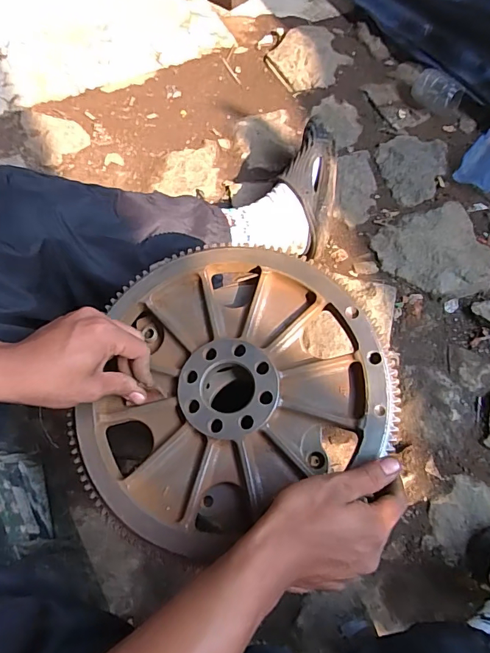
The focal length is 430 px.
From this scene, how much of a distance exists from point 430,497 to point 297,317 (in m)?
0.391

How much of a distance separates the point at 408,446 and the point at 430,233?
38.1cm

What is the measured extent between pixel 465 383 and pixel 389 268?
23.1 centimetres

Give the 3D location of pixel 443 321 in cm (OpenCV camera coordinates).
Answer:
(34.1, -0.8, 73.8)

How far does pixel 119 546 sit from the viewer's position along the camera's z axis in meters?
0.601

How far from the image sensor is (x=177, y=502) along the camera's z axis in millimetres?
395

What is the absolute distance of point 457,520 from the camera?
60.7cm

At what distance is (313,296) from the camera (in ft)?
1.445

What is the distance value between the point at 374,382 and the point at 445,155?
2.201ft

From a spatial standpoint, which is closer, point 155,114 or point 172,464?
point 172,464

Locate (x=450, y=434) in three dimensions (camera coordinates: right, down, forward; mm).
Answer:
(317, 166, 662)

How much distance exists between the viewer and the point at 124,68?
41.13 inches

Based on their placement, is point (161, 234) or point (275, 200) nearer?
point (161, 234)

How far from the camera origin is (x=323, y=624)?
1.849ft

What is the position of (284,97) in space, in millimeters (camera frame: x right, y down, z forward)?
(89, -520, 972)

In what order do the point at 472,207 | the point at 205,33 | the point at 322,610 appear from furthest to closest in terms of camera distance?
the point at 205,33 > the point at 472,207 > the point at 322,610

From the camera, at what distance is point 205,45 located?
1.056m

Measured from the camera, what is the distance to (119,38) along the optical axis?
42.27 inches

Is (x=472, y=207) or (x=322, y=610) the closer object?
(x=322, y=610)

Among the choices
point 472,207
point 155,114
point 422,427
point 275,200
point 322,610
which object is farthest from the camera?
point 155,114

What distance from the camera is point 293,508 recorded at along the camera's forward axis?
327mm

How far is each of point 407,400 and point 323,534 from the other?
41.4 cm

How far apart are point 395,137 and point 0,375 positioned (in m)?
0.859
